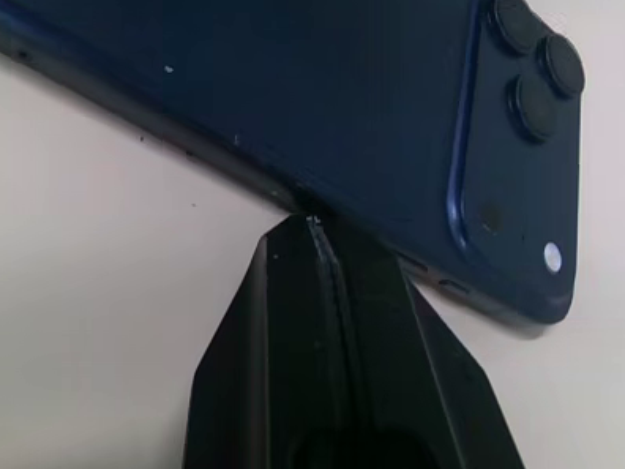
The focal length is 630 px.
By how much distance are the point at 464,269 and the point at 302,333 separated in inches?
2.24

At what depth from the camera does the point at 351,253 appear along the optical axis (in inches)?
3.10

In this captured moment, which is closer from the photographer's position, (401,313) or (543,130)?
(401,313)

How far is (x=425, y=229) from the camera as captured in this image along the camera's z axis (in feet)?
0.36

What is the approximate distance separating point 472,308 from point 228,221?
58 mm

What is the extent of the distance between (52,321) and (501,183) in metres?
0.09

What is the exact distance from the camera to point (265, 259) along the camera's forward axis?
77 millimetres

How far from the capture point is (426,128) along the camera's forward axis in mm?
119

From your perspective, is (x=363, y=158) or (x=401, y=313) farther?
(x=363, y=158)

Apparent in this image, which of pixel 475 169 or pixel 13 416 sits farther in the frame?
pixel 475 169

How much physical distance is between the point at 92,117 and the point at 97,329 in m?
0.03

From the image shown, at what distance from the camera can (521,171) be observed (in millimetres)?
134

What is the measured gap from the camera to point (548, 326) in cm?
13.2

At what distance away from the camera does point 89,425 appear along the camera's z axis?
0.266ft

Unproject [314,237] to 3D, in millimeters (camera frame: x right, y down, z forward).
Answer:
(0, 0, 81)

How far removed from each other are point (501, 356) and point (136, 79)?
90 mm

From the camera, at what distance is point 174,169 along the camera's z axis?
0.305ft

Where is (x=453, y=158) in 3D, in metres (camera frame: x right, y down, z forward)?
(0.027, -0.015, 0.122)

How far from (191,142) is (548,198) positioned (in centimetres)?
8.3

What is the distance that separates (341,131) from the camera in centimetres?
10.4

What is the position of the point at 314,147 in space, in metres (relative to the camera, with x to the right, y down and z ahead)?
(0.000, -0.014, 0.100)
